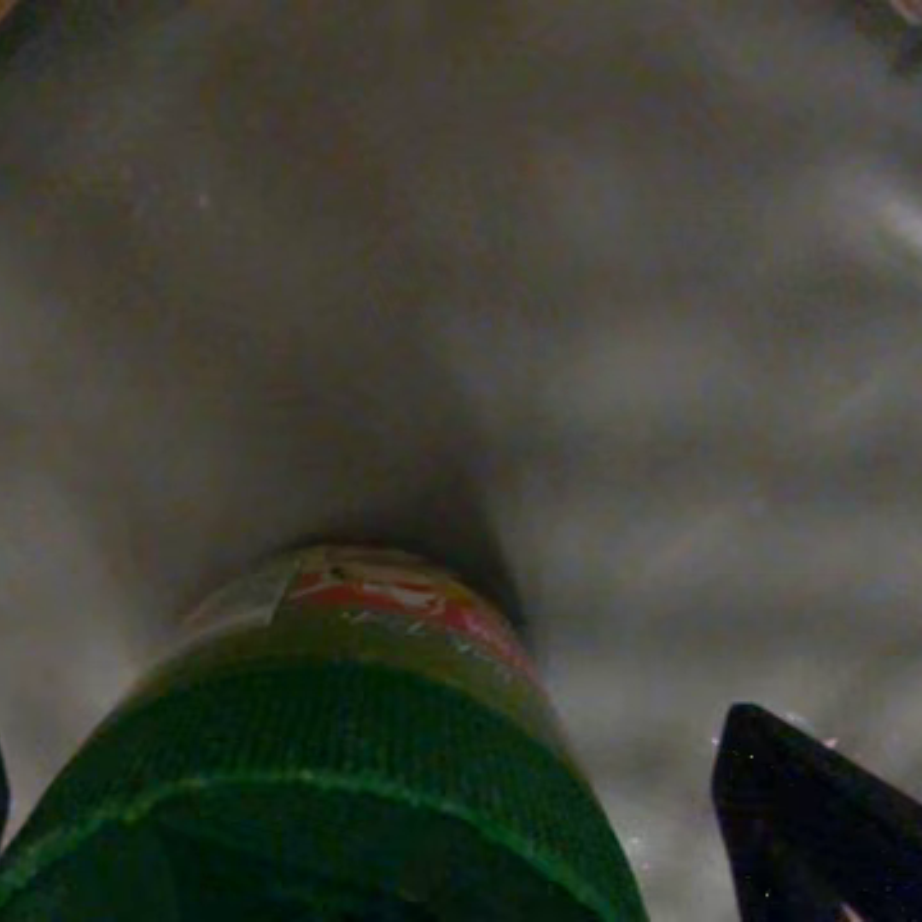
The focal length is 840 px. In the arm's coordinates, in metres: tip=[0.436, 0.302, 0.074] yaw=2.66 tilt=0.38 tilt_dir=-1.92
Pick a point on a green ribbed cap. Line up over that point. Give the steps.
Green ribbed cap: pixel (323, 795)
Going straight down, the gripper lands at: (357, 757)
Offset right in the image ≈ 0.000 m
Offset up in the image ≈ 0.011 m, ignoring height (the point only appears below the landing spot because of the viewpoint)
Image right, in the arm's axes = (cos(yaw), sin(yaw)) = (cos(2.66), sin(2.66)) = (-0.886, 0.463)
Image up, in the arm's axes = (-sin(yaw), cos(yaw)) = (-0.463, -0.886)
Move = offset right × image right + offset up × image up = 0.000 × (-0.886, 0.463) + 0.011 × (-0.463, -0.886) = (-0.005, -0.010) m
Goal = tip + move = (0.436, 0.302) + (-0.005, -0.010) = (0.431, 0.292) m
Distance to move = √((-0.005)² + (-0.010)²) = 0.011 m
Lined up to begin with (within 0.02 m)? 0.011 < 0.02, so yes
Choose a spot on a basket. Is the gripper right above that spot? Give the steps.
Basket: pixel (700, 334)
Going straight down, the gripper lands at: (357, 757)
Offset right in the image ≈ 0.055 m
Offset up in the image ≈ 0.053 m
Image right, in the arm's axes = (cos(yaw), sin(yaw)) = (cos(2.66), sin(2.66)) = (-0.886, 0.463)
Image up, in the arm's axes = (-sin(yaw), cos(yaw)) = (-0.463, -0.886)
Move = offset right × image right + offset up × image up = 0.055 × (-0.886, 0.463) + 0.053 × (-0.463, -0.886) = (-0.073, -0.021) m
Goal = tip + move = (0.436, 0.302) + (-0.073, -0.021) = (0.363, 0.281) m
Distance to move = √((-0.073)² + (-0.021)²) = 0.076 m
Lined up (within 0.02 m)? 0.076 ≥ 0.02, so no
